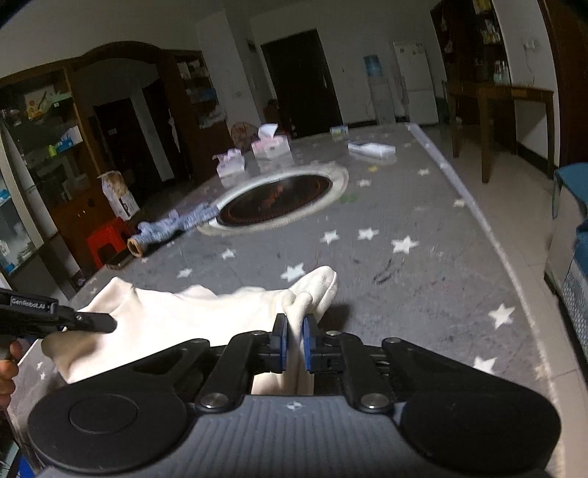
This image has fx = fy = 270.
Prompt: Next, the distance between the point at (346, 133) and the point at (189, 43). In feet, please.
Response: It comes to 13 feet.

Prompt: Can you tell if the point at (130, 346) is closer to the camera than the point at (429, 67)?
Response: Yes.

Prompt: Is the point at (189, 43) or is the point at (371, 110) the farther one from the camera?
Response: The point at (371, 110) is further.

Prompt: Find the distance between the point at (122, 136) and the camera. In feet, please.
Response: It's about 13 feet away.

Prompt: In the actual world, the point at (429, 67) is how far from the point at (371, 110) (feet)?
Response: 4 feet or so.

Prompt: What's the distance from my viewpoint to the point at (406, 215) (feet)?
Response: About 1 foot from the camera.

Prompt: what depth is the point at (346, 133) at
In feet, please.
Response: 3 feet, roughly.

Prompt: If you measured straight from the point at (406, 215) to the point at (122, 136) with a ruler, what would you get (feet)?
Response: About 17 feet.

